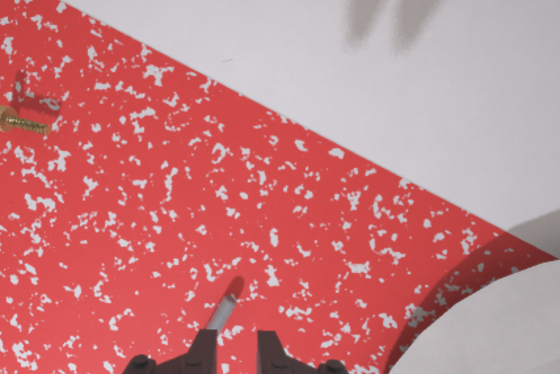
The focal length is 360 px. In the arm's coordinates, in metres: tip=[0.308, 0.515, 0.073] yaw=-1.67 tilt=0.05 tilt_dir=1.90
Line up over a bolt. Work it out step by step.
Bolt: at (12, 120)
Where the gripper would land: (243, 284)
Offset right in the picture ≈ -0.128 m
Offset up in the picture ≈ 0.090 m
Picture right, in the arm's axes = (cos(yaw), sin(yaw)) = (cos(-1.67), sin(-1.67)) = (-0.099, -0.995)
Picture up, in the arm's axes = (-sin(yaw), cos(yaw)) = (0.995, -0.099)
Move = offset right · picture right + offset up · picture up = -0.128 · (-0.099, -0.995) + 0.090 · (0.995, -0.099) = (0.102, 0.118) m
New position = tip + move = (0.308, 0.515) + (0.102, 0.118) = (0.410, 0.633) m
Length of the move = √(0.102² + 0.118²) = 0.156 m
Lined up before moving (within 0.02 m)? 0.156 ≥ 0.02, so no
